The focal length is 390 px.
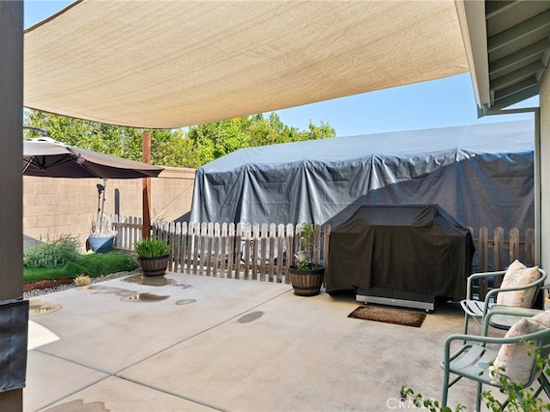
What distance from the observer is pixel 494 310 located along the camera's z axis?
3.06 m

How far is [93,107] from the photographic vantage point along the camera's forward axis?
553cm

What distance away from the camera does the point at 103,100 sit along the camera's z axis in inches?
205

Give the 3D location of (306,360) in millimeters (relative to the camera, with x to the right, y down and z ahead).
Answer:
(283, 1371, 3469)

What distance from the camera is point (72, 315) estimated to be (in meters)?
4.94

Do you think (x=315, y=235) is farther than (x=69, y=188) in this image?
No

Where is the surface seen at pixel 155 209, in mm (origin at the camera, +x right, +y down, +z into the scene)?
(-3247, 106, 10712)

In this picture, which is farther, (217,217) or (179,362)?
(217,217)

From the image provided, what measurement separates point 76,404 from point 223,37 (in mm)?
3068

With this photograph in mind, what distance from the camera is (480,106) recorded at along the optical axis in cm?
492

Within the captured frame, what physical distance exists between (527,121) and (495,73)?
399cm

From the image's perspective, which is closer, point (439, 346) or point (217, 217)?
point (439, 346)

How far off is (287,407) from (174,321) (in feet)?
7.60

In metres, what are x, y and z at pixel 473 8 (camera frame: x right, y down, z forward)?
(1.12, -1.12, 2.18)

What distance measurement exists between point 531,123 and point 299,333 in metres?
6.23

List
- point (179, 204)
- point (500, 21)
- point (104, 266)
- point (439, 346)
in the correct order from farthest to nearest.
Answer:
point (179, 204), point (104, 266), point (439, 346), point (500, 21)

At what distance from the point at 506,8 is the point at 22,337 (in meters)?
3.29

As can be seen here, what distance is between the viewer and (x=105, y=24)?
3219 mm

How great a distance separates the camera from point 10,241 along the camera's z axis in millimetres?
1191

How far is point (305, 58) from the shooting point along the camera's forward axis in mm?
3797

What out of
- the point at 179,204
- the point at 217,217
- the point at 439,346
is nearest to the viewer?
the point at 439,346

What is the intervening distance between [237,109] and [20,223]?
188 inches

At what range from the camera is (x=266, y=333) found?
13.7 ft
